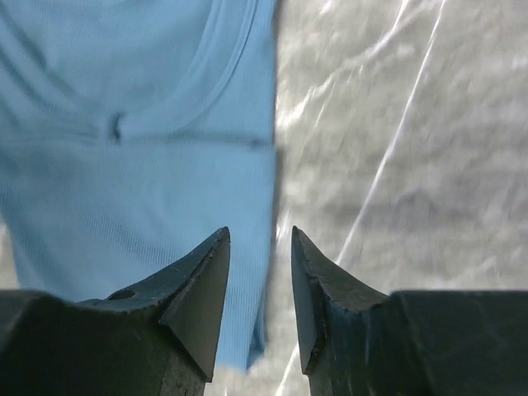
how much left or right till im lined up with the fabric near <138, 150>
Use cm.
Left by 8.6 cm.
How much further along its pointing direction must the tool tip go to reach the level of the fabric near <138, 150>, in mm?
About 83 mm.
